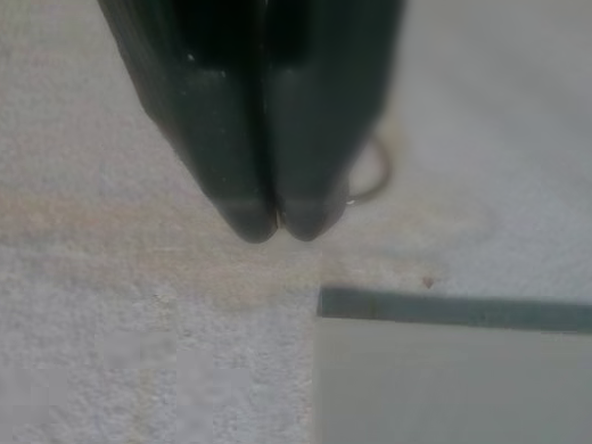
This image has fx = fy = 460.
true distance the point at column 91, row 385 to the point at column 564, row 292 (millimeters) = 134
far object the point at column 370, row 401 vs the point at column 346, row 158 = point at column 370, row 401
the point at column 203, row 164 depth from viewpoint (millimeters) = 71
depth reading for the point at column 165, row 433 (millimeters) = 102
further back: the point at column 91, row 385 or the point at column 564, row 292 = point at column 564, row 292
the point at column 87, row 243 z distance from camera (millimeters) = 126
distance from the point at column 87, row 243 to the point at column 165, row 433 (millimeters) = 55
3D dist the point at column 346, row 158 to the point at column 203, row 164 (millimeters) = 22
